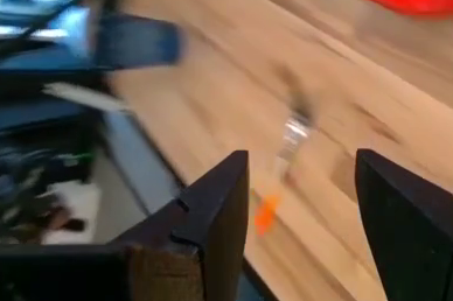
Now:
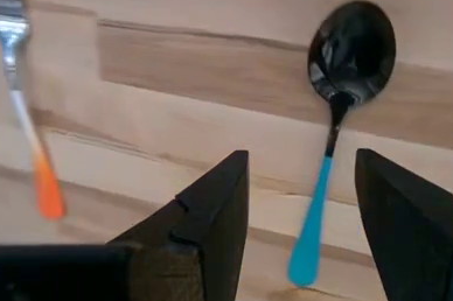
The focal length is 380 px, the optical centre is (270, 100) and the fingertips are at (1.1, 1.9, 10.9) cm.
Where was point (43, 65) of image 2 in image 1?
[304, 156]
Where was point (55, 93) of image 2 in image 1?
[301, 172]
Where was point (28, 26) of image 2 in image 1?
[309, 133]
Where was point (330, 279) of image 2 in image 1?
out of view
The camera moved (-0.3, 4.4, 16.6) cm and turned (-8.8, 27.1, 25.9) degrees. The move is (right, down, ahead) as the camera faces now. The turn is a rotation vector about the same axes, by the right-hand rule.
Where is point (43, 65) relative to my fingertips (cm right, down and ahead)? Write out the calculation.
In image 1: (304, 156)
Lens distortion: small
Without the rotation = (304, 156) rotated by (8.8, -27.1, -25.9) degrees = (133, 120)
Disparity in x = 133 - 43 = 90 px
Pixels from centre = 133 - 270 = -137 px
Depth = (focal length · move right - pixels from centre · move ahead) / disparity = (380 · (-0.3) - (-137) · 16.6) / 90 = (-114 - (-2274.2)) / 90 = 2160.2 / 90 = 24.0 cm
Right of the camera ≈ -14.5 cm
Down from the camera ≈ -2.2 cm
From the fingertips = (right, down, depth) - fingertips = (-14.5, -2.2, 24.0) - (1.1, 1.9, 10.9) = (-15.6, -4.1, 13.1) cm
Would closing now pinch that exact spot? no
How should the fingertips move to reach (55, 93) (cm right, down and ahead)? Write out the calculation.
In image 1: (301, 172)
Lens distortion: small
Without the rotation = (301, 172) rotated by (8.8, -27.1, -25.9) degrees = (138, 137)
Disparity in x = 138 - 55 = 83 px
Pixels from centre = 138 - 270 = -132 px
Depth = (focal length · move right - pixels from centre · move ahead) / disparity = (380 · (-0.3) - (-132) · 16.6) / 83 = (-114 - (-2191.2)) / 83 = 2077.2 / 83 = 25.0 cm
Right of the camera = (x - centre x) · depth / focal length = (55 - 270) · 25.0 / 380 = -14.1 cm
Down from the camera = (y - centre y) · depth / focal length = (93 - 100) · 25.0 / 380 = -0.5 cm
From the fingertips = (right, down, depth) - fingertips = (-14.1, -0.5, 25.0) - (1.1, 1.9, 10.9) = (-15.2, -2.4, 14.1) cm
Would closing now pinch that exact spot? no
